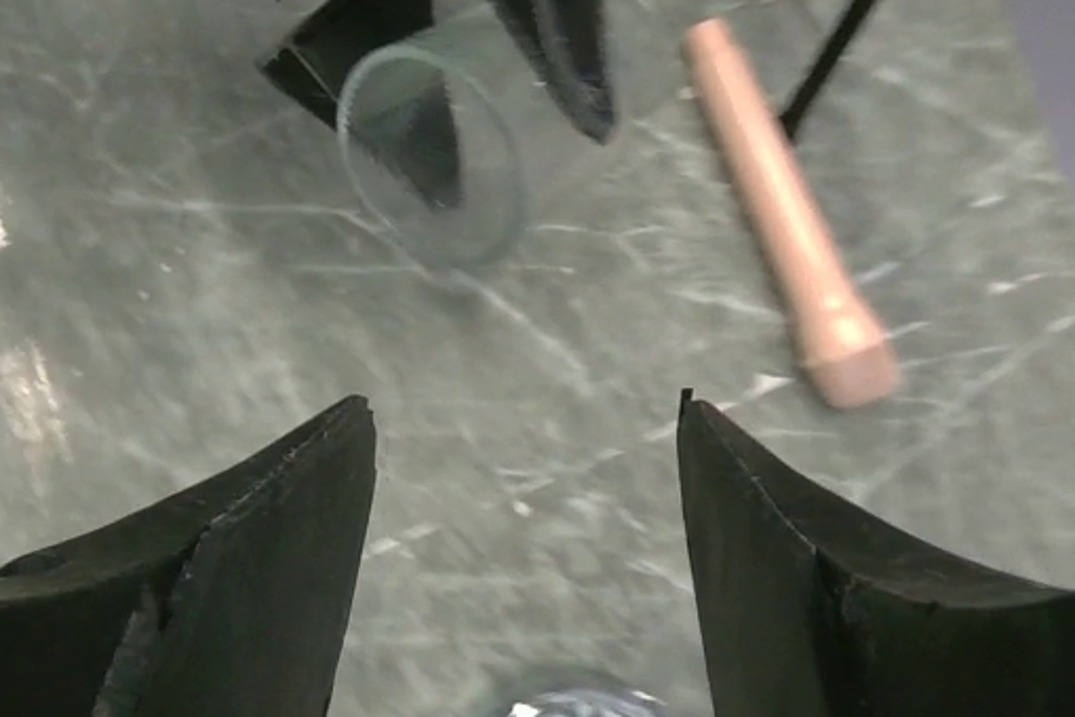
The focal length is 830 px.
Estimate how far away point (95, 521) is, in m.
0.363
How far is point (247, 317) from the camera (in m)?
0.395
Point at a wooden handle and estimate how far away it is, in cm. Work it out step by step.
Pixel: (848, 359)
Edge pixels: (687, 39), (870, 400)
Span in pixels = sqrt((870 - 687)**2 + (400 - 39)**2) = 405 px
Real span ~ 22.9 cm
Distance = focal length * real span / span in pixels = 830 * 22.9 / 405 = 46.9 cm
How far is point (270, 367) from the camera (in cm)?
39.5
